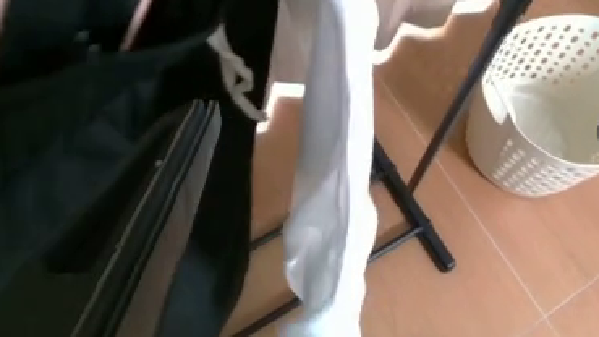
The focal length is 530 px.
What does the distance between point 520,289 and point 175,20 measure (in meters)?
1.163

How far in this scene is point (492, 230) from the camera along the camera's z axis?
1.323 meters

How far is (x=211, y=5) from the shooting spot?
0.351 metres

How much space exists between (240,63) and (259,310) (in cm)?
95.4

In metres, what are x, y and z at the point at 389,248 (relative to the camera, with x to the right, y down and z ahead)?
(0.227, 0.199, 1.316)

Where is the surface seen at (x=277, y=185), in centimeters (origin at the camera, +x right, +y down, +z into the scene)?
(-5.2, 4.2, 139.6)

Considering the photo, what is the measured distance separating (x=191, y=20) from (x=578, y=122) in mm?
1310

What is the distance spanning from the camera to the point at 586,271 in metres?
1.259

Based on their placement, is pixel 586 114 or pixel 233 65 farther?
pixel 586 114

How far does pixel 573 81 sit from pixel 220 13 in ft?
4.143

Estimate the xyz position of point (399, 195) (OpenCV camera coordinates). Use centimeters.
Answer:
(26.0, 6.8, 135.6)

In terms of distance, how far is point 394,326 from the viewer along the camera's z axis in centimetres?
125.1

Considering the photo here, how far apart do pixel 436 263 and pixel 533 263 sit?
0.820 ft

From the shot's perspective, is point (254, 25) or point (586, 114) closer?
point (254, 25)

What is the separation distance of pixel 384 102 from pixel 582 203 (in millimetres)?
605

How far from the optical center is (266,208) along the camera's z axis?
137.7 centimetres

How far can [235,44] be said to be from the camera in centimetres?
43.1

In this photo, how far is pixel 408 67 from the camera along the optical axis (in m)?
1.552

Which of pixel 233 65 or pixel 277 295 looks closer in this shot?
pixel 233 65

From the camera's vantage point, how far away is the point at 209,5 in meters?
0.352

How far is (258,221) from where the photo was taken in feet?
4.463
